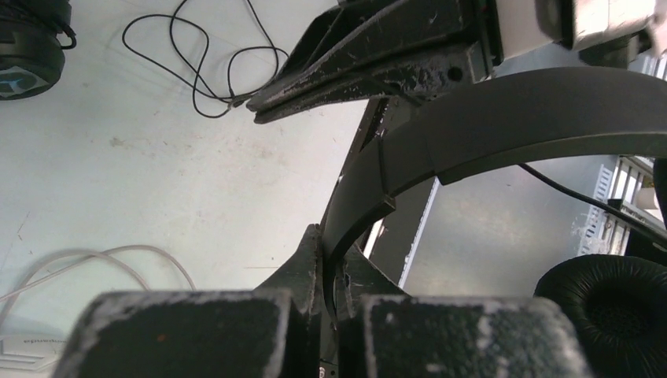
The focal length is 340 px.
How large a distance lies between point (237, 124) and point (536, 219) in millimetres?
533

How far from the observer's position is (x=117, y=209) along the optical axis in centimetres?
38.9

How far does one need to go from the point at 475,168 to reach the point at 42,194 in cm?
45.9

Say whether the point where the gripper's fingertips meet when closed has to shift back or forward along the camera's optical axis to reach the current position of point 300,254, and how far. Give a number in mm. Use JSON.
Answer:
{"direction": "back", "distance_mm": 45}

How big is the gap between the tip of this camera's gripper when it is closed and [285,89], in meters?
0.083

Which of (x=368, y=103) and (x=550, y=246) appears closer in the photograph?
(x=368, y=103)

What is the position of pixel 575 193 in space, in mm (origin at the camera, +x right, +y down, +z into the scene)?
(452, 7, 633)

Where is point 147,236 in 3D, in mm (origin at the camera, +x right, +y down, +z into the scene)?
(-224, 55, 399)

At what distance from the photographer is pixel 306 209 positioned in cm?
46.5

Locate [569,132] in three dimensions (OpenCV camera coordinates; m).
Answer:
(0.045, -0.011, 0.065)

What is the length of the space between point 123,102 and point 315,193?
0.258m

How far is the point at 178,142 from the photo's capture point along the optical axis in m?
0.413

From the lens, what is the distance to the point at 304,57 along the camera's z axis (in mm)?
207

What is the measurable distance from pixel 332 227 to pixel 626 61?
12.2 cm

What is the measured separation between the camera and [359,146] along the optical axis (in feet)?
1.626

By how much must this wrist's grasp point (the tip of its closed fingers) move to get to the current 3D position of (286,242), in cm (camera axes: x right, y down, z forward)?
(-6.4, 5.2, 30.5)

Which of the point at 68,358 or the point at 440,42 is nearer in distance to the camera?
the point at 68,358

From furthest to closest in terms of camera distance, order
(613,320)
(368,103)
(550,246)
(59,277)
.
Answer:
(550,246)
(368,103)
(59,277)
(613,320)

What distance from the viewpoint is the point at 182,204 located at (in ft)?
1.354

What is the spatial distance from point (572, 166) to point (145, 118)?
0.715 meters

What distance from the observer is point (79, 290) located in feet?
1.229

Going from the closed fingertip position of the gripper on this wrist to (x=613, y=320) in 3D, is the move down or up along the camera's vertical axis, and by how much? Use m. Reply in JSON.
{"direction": "down", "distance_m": 0.041}

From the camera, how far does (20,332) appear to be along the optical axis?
1.169 feet

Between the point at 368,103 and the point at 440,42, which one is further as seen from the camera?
the point at 368,103

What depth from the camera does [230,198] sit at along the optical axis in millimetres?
432

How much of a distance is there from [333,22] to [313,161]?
27.3 centimetres

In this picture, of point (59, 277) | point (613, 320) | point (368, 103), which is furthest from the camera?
point (368, 103)
